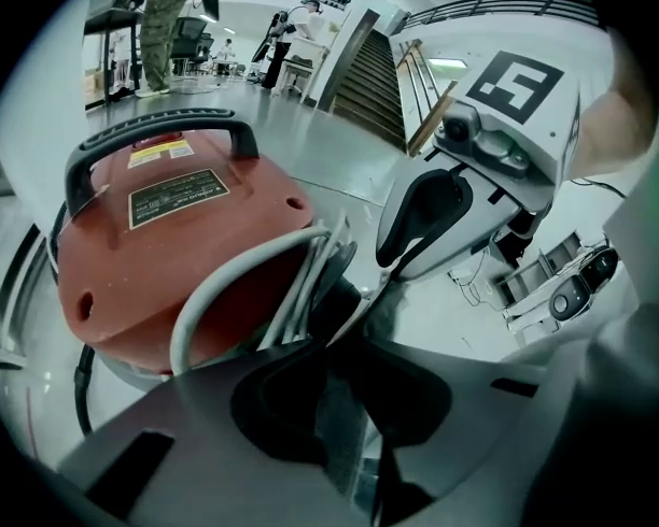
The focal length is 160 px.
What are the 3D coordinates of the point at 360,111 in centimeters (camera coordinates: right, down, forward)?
(39.4, -198.9, 161.8)

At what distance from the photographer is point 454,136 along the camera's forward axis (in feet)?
0.299

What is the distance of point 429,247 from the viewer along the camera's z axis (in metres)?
0.110

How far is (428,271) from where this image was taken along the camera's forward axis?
0.363ft

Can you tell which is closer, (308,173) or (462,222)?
(462,222)

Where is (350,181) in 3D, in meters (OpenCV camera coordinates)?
(0.072, -0.285, 0.521)

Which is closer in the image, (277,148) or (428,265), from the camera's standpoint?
(428,265)

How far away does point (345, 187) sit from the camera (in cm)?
47.4

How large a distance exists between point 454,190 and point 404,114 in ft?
10.567

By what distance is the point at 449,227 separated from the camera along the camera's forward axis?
0.332ft

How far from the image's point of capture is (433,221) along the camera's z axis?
0.499 ft

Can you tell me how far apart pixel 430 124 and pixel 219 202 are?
2.782m

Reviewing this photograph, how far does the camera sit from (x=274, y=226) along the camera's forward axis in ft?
0.290

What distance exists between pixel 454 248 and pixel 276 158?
1.663ft

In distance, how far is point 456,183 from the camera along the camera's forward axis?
0.105 metres

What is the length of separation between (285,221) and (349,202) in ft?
1.308
